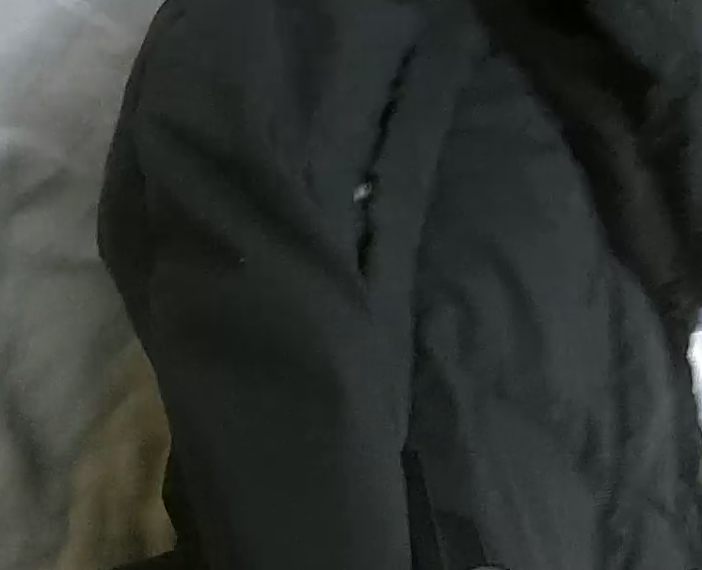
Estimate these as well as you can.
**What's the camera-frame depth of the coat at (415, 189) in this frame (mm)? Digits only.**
174

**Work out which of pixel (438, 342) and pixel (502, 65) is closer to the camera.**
pixel (438, 342)

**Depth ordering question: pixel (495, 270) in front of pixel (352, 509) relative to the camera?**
no

